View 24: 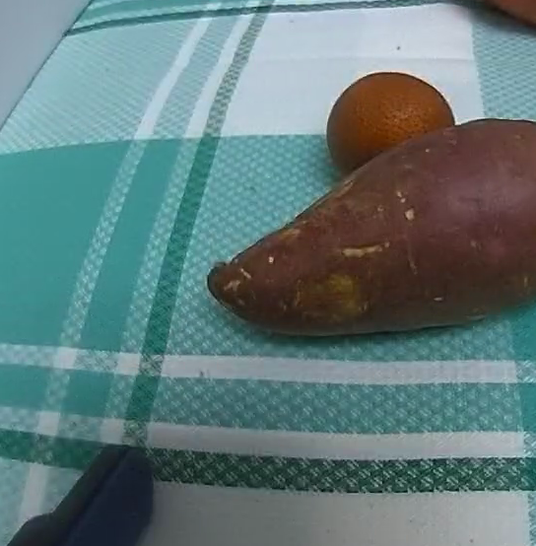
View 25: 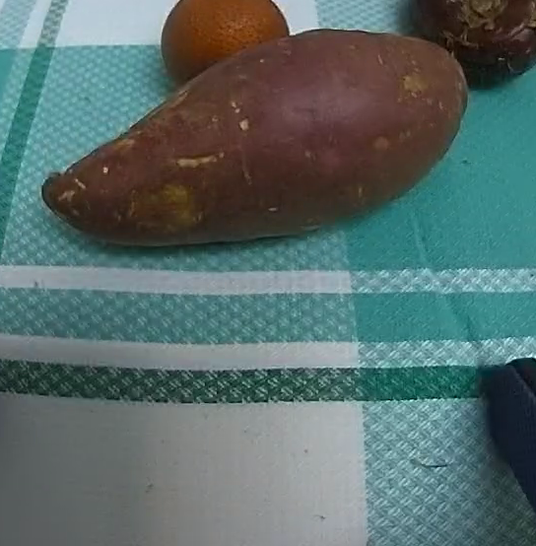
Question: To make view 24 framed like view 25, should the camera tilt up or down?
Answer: Down.

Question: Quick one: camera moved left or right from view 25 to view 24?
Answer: Left.

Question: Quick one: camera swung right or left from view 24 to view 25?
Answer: Right.

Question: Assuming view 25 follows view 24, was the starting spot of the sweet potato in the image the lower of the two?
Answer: Yes.

